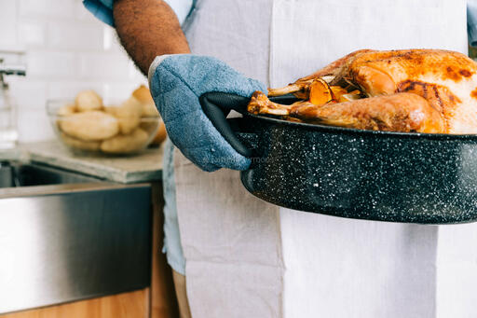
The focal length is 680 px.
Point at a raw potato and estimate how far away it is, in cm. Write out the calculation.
Position in the image: (90, 126)
Edges: (60, 125), (118, 126)
Apparent size = √((118 − 60)² + (126 − 125)²) = 58 px
Physical size ≈ 13.6 cm
Distance from the camera = focal length × physical size ÷ apparent size = 680 × 13.6 ÷ 58 = 159.4 cm
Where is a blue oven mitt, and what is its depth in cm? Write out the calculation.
Position in the image: (187, 107)
Edges: (178, 54), (220, 167)
Apparent size = √((220 − 178)² + (167 − 54)²) = 121 px
Physical size ≈ 16.7 cm
Distance from the camera = focal length × physical size ÷ apparent size = 680 × 16.7 ÷ 121 = 93.9 cm
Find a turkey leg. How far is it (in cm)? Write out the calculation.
Position in the image: (361, 112)
Edges: (247, 108), (442, 117)
Apparent size = √((442 − 247)² + (117 − 108)²) = 195 px
Physical size ≈ 25.6 cm
Distance from the camera = focal length × physical size ÷ apparent size = 680 × 25.6 ÷ 195 = 89.3 cm
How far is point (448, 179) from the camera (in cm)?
85.2
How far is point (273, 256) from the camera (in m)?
1.184
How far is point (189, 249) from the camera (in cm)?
126.4
